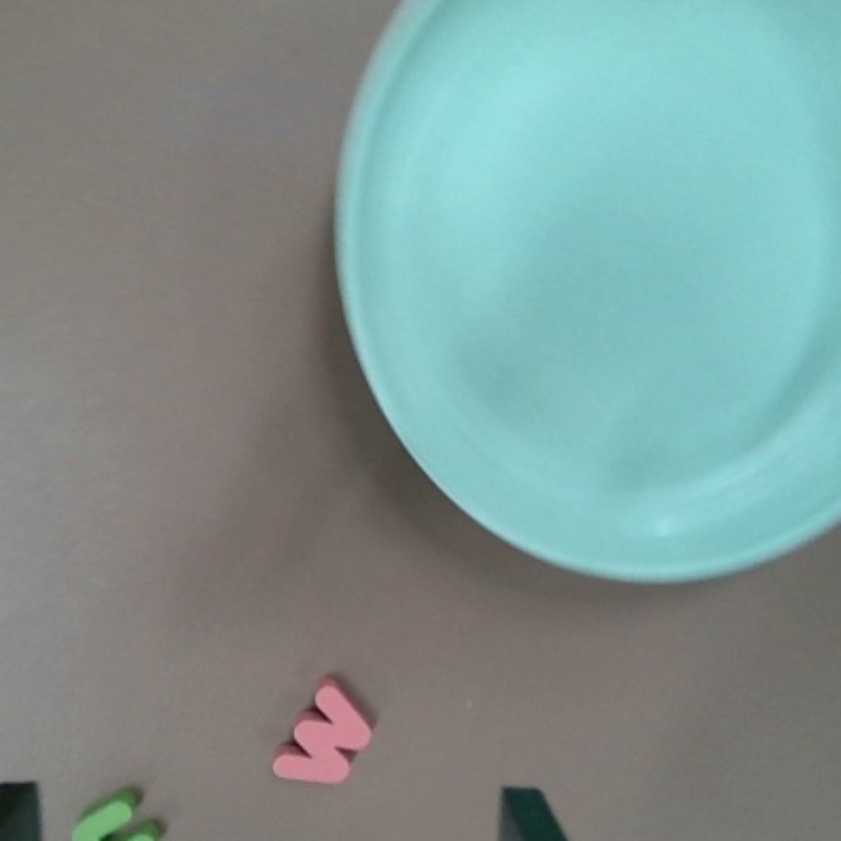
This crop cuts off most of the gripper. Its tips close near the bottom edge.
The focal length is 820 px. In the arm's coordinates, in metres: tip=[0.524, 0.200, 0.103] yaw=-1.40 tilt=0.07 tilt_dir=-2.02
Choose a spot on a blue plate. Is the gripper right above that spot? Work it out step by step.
Blue plate: pixel (668, 248)
Going straight down, the gripper lands at: (275, 639)
Error right in the image ≈ 0.125 m
Error up in the image ≈ 0.125 m
Image right, in the arm's axes = (cos(yaw), sin(yaw)) = (cos(-1.40), sin(-1.40)) = (0.170, -0.985)
Image up, in the arm's axes = (-sin(yaw), cos(yaw)) = (0.985, 0.170)
Move = error right × image right + error up × image up = 0.125 × (0.170, -0.985) + 0.125 × (0.985, 0.170) = (0.144, -0.102) m
Target = tip + move = (0.524, 0.200) + (0.144, -0.102) = (0.668, 0.098) m
Length of the move = √(0.144² + (-0.102)²) = 0.176 m
Lined up (within 0.02 m)? 0.176 ≥ 0.02, so no
